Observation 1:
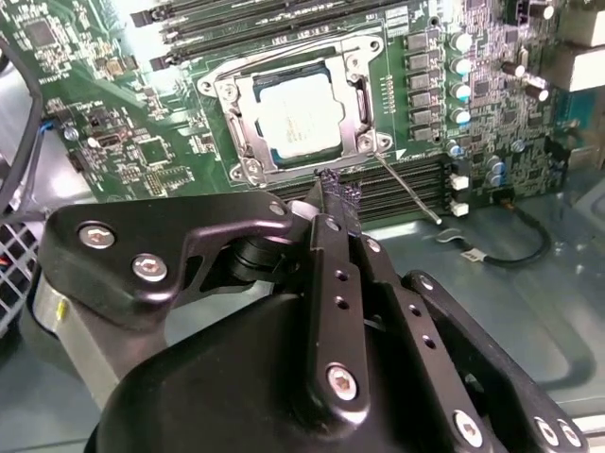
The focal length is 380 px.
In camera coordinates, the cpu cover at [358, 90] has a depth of 20.6 cm.
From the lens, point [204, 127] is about 22.1 cm away.
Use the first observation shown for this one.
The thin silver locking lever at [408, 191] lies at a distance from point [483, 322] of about 9.2 cm.
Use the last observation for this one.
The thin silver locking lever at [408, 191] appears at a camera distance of 24.2 cm.
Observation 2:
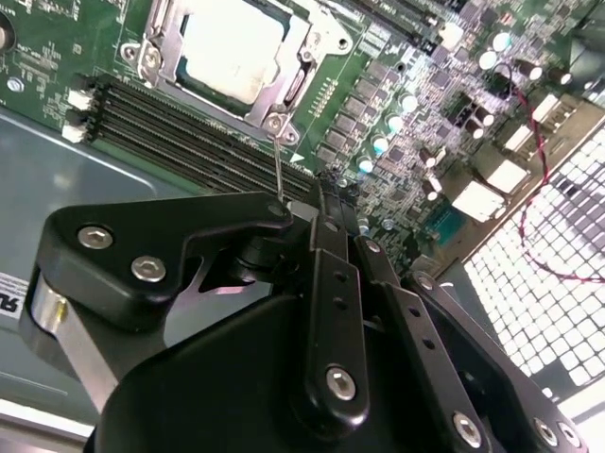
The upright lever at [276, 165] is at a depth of 21.9 cm.
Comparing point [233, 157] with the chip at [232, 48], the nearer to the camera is the chip at [232, 48].
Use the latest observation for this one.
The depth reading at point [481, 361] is 9.4 cm.
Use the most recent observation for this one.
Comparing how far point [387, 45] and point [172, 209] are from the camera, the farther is point [387, 45].
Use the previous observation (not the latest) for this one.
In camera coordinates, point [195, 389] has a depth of 5.8 cm.
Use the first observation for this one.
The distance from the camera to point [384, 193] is 24.8 cm.
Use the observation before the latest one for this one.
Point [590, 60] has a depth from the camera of 17.8 cm.
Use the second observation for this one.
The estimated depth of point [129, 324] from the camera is 7.0 cm.
